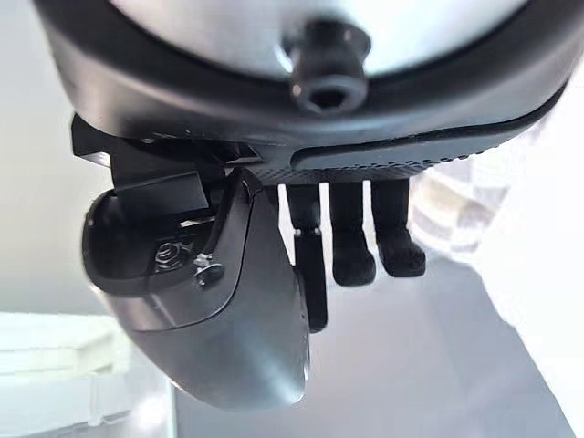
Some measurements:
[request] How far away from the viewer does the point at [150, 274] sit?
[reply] 5.0 centimeters, roughly.
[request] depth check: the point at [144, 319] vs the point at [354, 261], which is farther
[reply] The point at [354, 261], I'd say.
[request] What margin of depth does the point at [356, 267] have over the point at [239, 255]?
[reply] The point at [356, 267] sits 7.5 centimeters further back.
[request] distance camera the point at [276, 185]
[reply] The point at [276, 185] sits about 10.1 centimeters away.
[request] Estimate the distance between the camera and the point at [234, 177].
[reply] That's 6.5 centimeters.
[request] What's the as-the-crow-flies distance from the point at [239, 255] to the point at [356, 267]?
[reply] About 8.7 centimeters, straight-line.
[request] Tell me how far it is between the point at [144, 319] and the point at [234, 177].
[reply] Roughly 3.4 centimeters.
